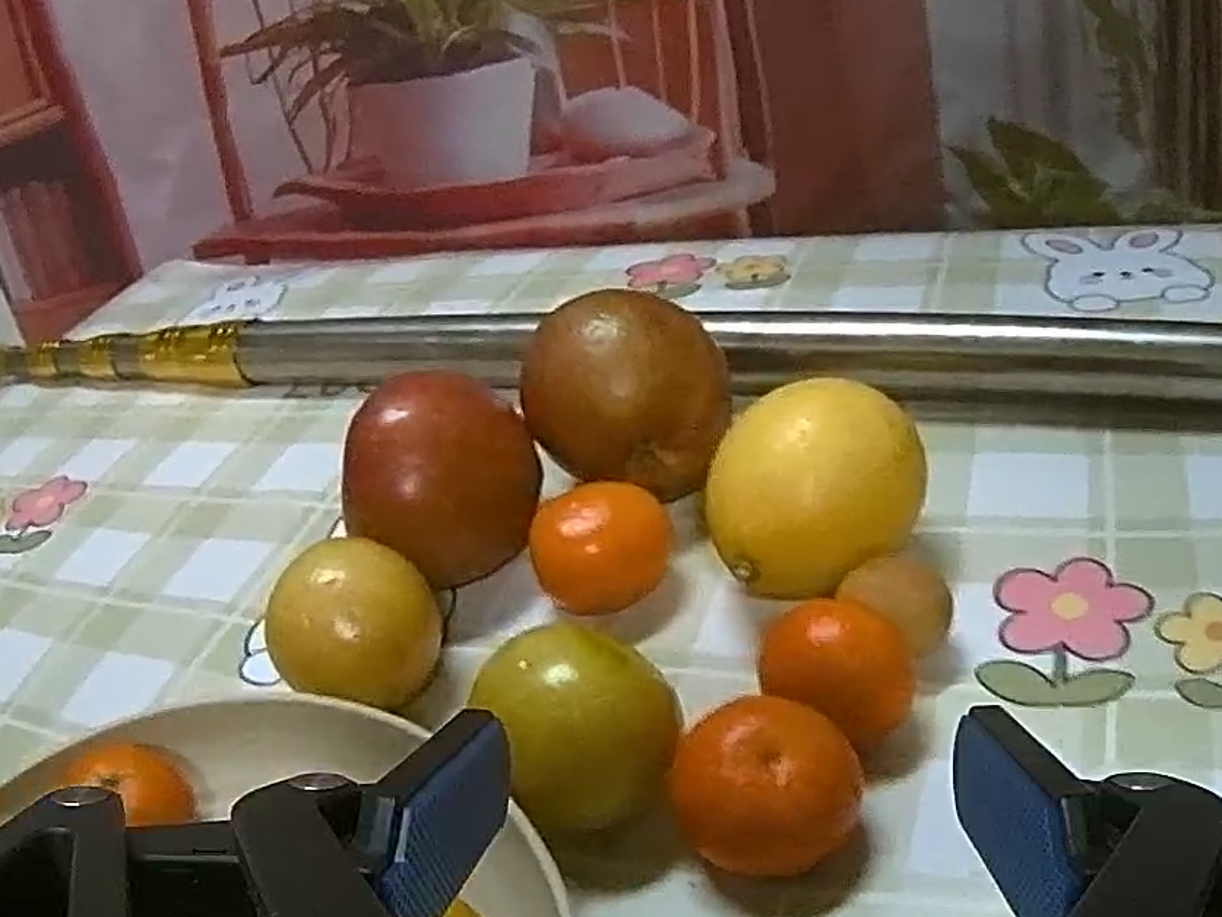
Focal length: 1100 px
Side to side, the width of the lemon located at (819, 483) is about 6 centimeters.
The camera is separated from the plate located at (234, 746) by 25 centimeters.
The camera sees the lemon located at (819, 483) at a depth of 27 centimeters.
